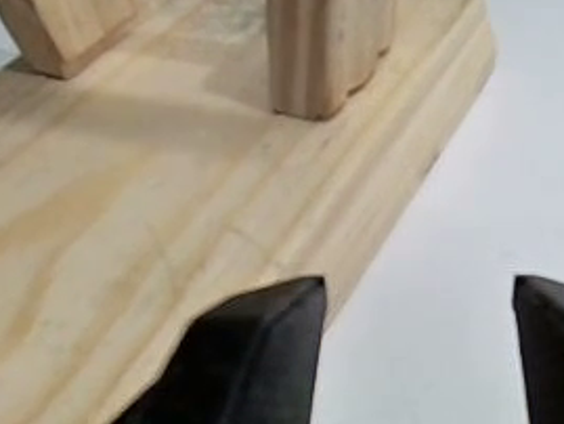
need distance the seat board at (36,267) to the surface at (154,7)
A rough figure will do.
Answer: 12 centimetres
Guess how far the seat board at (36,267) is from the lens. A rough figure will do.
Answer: 15 centimetres
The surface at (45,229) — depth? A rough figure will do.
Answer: 16 centimetres
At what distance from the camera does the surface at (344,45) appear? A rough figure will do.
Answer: 15 centimetres
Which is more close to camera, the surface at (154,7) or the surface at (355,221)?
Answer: the surface at (355,221)
